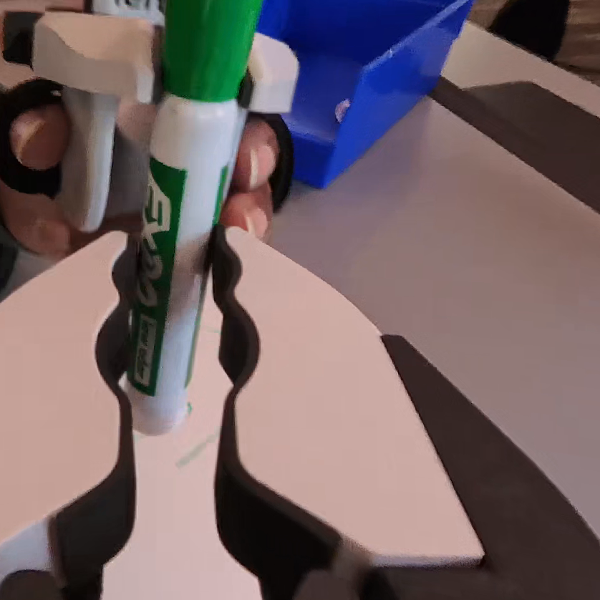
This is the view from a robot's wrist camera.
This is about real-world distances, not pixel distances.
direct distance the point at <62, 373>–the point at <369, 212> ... 0.396 m
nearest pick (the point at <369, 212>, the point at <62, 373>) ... the point at <62, 373>
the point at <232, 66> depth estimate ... 0.105 m
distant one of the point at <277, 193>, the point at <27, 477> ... the point at <277, 193>
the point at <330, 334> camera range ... 0.098 m
